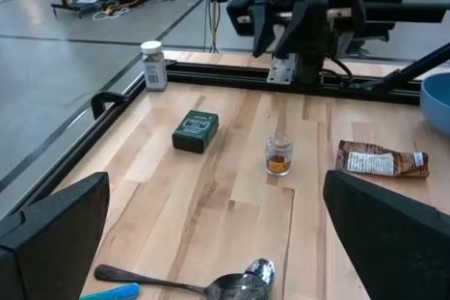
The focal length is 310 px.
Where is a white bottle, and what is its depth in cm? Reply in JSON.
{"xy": [154, 68], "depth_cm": 69.6}
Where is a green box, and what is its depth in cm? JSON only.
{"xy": [198, 127], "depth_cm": 54.8}
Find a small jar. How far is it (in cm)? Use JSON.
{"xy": [278, 146], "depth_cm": 45.4}
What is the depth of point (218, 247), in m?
0.391
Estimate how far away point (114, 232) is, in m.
0.420
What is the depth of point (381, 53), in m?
2.583
